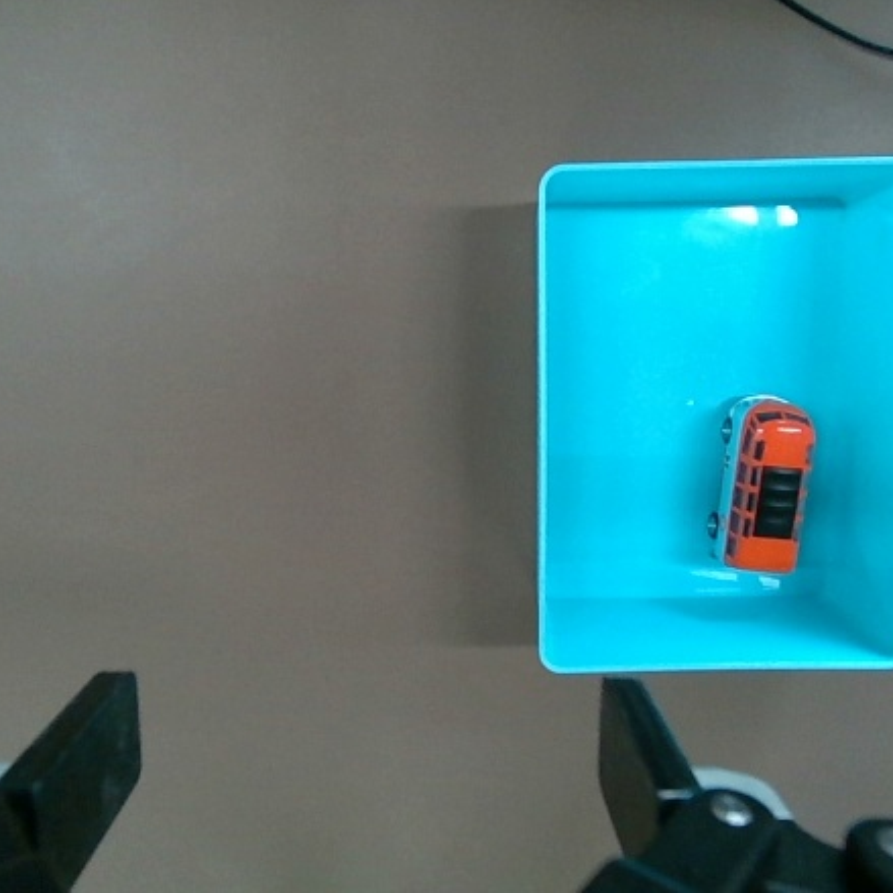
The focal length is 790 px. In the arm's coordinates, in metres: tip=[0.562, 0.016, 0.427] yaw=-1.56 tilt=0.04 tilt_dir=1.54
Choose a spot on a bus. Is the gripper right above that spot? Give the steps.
Bus: at (769, 489)
Where the gripper would land: (431, 422)
Offset right in the picture ≈ 0.233 m
Offset up in the picture ≈ -0.042 m
Picture right, in the arm's axes = (cos(yaw), sin(yaw)) = (cos(-1.56), sin(-1.56)) = (0.011, -1.000)
Picture up, in the arm's axes = (-sin(yaw), cos(yaw)) = (1.000, 0.011)
Move = offset right × picture right + offset up × picture up = 0.233 × (0.011, -1.000) + (-0.042) × (1.000, 0.011) = (-0.039, -0.233) m
New position = tip + move = (0.562, 0.016) + (-0.039, -0.233) = (0.523, -0.217) m
Length of the move = √((-0.039)² + (-0.233)²) = 0.236 m
Lined up (within 0.02 m)? 0.236 ≥ 0.02, so no
